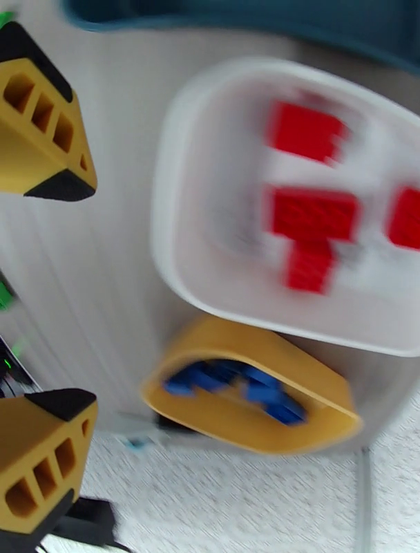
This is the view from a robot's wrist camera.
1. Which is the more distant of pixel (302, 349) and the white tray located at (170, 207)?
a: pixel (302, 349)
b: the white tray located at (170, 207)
a
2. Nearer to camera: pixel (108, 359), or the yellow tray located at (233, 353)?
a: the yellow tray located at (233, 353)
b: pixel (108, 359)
a
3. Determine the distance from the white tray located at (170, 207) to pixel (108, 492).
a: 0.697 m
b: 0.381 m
a
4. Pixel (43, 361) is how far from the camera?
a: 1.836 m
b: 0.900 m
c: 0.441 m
c
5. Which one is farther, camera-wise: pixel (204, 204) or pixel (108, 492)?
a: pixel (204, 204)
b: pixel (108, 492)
b
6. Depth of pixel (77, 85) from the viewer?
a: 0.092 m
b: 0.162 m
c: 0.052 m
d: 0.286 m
b
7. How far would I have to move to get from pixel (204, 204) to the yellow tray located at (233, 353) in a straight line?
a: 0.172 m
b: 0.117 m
b
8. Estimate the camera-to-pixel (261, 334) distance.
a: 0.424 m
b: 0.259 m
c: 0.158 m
b
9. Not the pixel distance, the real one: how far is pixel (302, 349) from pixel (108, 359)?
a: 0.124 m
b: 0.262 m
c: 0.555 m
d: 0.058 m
b
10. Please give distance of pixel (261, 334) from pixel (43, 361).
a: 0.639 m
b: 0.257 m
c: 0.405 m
c
